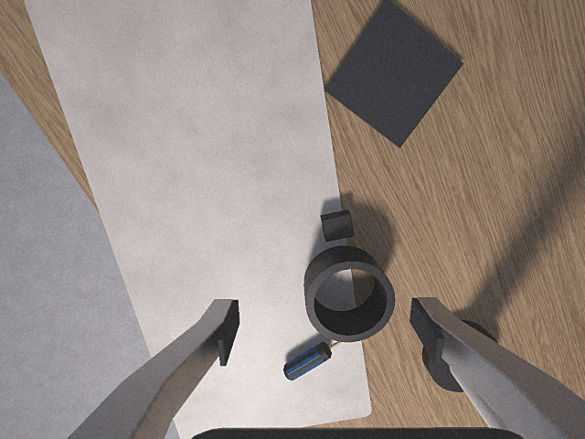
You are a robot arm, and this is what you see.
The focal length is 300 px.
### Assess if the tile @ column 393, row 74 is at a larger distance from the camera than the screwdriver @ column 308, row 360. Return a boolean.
False

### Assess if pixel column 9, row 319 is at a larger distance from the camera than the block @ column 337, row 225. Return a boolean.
True

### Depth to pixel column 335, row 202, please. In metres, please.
Approximately 0.331 metres.

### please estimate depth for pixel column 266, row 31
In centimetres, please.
Its depth is about 28.9 centimetres.

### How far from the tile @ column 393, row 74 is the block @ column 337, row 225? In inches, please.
That's roughly 6.3 inches.

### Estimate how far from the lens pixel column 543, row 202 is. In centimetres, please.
It's about 33.5 centimetres away.

